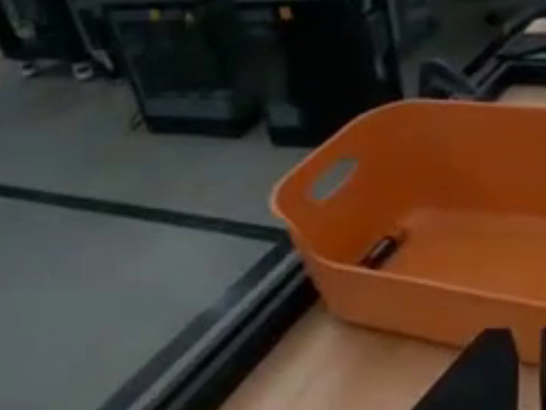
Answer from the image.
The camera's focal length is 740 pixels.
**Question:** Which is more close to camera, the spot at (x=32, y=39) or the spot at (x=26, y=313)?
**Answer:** spot at (x=26, y=313)

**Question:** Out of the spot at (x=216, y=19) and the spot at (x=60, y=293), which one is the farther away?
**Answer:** spot at (x=216, y=19)

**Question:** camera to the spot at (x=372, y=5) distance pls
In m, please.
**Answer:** 2.5

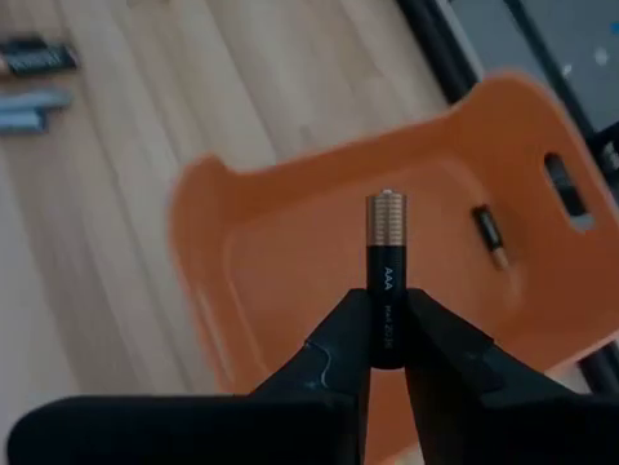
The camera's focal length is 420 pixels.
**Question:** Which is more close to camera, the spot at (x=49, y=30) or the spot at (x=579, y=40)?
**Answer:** spot at (x=49, y=30)

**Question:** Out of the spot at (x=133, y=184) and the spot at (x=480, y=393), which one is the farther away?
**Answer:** spot at (x=133, y=184)

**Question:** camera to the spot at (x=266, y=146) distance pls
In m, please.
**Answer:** 0.3

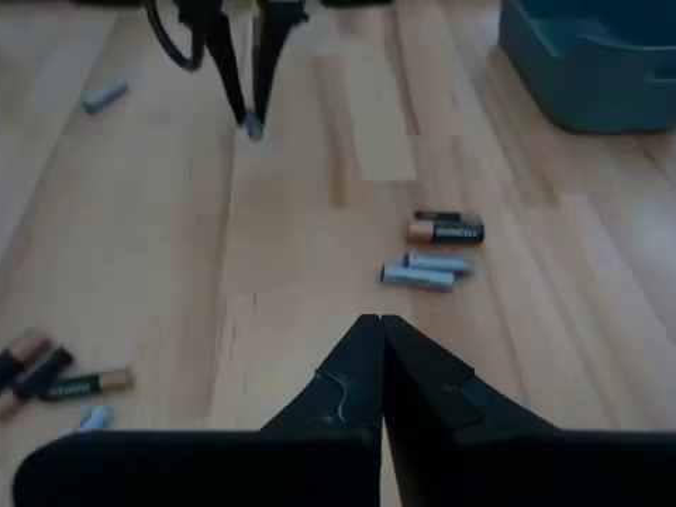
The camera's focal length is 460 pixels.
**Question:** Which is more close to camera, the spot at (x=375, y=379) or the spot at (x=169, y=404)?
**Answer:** spot at (x=375, y=379)

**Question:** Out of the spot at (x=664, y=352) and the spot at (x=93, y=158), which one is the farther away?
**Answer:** spot at (x=93, y=158)

